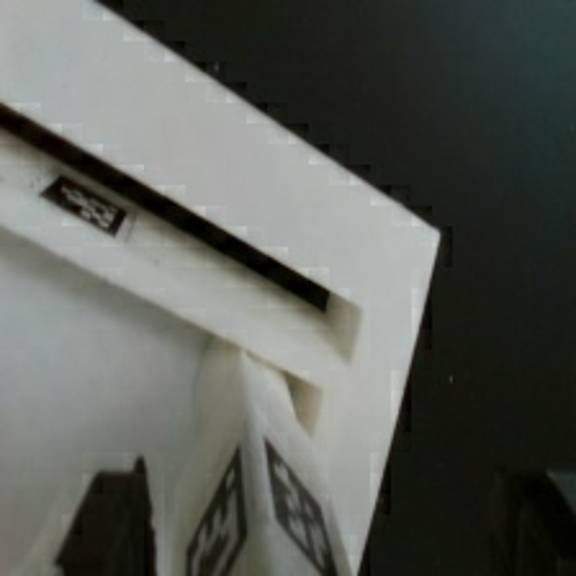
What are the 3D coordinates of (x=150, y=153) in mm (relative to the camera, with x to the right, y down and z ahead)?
(-37, -19, 106)

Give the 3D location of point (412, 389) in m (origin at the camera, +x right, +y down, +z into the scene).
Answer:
(0.050, 0.025, 0.168)

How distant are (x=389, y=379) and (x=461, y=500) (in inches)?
3.08

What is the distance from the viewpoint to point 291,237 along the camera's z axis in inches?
4.60

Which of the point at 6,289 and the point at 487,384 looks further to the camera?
the point at 487,384

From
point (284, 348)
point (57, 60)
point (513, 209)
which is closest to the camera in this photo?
point (57, 60)

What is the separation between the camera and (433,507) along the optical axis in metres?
0.180

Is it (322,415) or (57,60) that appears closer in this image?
(57,60)

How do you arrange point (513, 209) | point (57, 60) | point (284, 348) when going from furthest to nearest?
point (513, 209), point (284, 348), point (57, 60)

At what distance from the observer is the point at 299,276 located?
0.150 metres

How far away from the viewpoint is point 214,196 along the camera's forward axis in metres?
0.111

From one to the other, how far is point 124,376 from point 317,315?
0.068 metres

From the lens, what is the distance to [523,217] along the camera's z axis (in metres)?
0.165

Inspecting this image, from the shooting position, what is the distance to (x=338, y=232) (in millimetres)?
119

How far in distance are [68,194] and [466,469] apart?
0.166 m

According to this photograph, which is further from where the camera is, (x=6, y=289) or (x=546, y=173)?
(x=546, y=173)

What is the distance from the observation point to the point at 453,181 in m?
0.156

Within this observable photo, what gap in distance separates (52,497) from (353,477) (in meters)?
0.105

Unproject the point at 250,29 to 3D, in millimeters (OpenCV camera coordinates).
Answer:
(-14, -47, 133)

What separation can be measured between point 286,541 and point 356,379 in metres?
0.054

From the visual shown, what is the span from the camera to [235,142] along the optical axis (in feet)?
0.360

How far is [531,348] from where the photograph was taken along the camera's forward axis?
17.6cm

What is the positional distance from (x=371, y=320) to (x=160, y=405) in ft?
0.251
